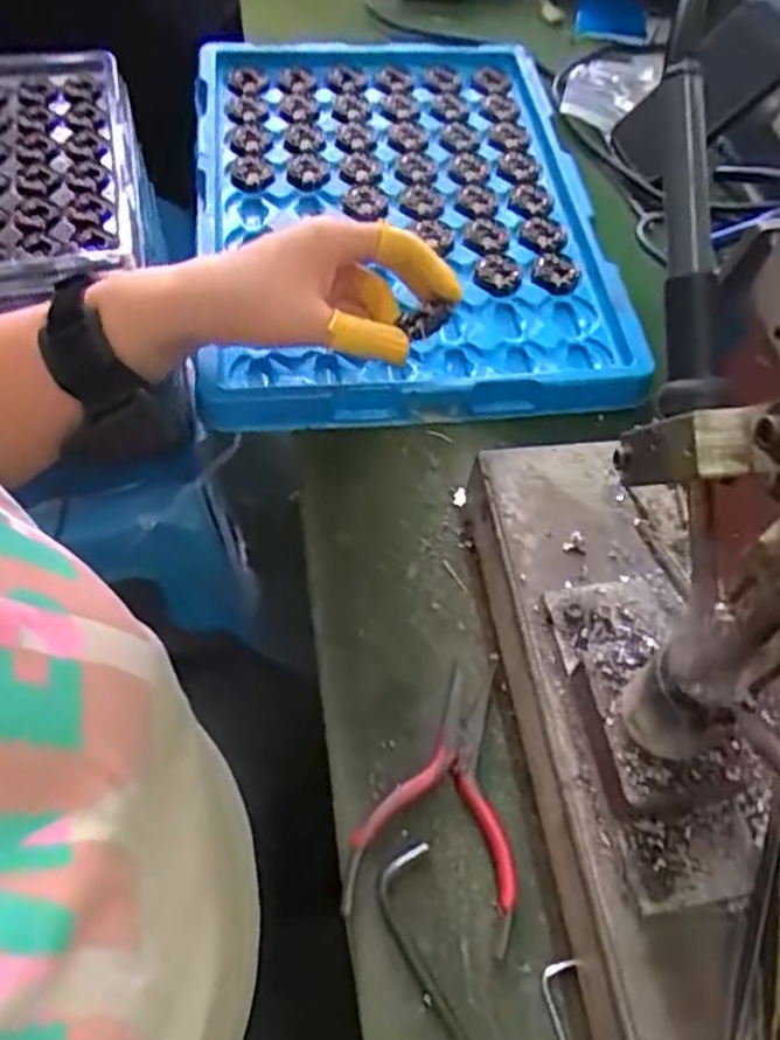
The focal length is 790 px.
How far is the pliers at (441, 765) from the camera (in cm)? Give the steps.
Opposite edges: (454, 669), (500, 959)
Real span across the view ≈ 13.1 cm
Span in pixels = √((500 − 454)² + (959 − 669)²) = 294 px
Distance = focal length × real span / span in pixels = 790 × 13.1 / 294 = 35.2 cm
